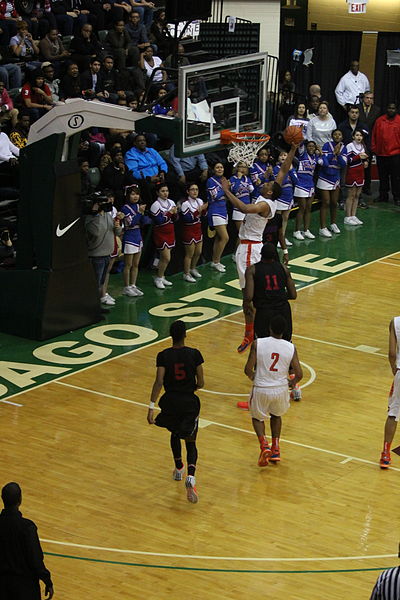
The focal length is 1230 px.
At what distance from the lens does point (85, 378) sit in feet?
48.7

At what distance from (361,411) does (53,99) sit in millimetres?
9040

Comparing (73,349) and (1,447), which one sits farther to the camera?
(73,349)

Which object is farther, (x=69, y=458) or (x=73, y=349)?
(x=73, y=349)

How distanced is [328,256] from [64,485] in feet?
31.5

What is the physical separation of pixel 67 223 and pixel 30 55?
21.9ft

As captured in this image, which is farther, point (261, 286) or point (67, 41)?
point (67, 41)

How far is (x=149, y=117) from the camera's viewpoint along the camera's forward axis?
616 inches

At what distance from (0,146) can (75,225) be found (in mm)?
2783

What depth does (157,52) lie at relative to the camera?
24.6m

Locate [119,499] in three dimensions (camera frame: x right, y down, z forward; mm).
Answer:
(-757, 1877, 11547)

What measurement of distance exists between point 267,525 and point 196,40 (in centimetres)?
1645

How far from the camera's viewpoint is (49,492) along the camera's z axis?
1165 cm

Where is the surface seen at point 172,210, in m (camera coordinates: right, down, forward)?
(-0.41, -1.34, 18.33)

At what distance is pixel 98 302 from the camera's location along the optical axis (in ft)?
55.5

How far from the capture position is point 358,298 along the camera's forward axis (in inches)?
717

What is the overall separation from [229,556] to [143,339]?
618 cm

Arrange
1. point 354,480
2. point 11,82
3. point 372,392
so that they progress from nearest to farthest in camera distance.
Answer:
point 354,480 < point 372,392 < point 11,82

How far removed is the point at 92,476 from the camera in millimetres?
12055

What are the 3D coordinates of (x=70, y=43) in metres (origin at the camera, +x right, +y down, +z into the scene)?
(-2.36, -4.68, 22.41)

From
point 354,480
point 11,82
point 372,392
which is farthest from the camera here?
point 11,82

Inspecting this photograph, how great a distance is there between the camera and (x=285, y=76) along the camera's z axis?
24359 millimetres

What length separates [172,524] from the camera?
1106 centimetres
